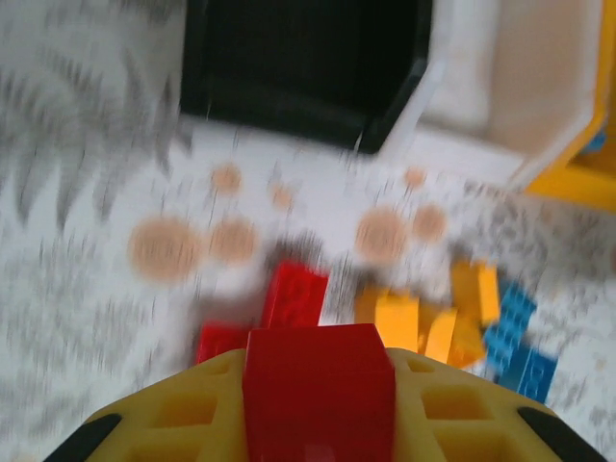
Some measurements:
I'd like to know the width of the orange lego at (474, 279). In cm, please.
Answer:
roughly 3.3 cm
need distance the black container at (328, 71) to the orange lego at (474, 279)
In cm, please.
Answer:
roughly 17.8 cm
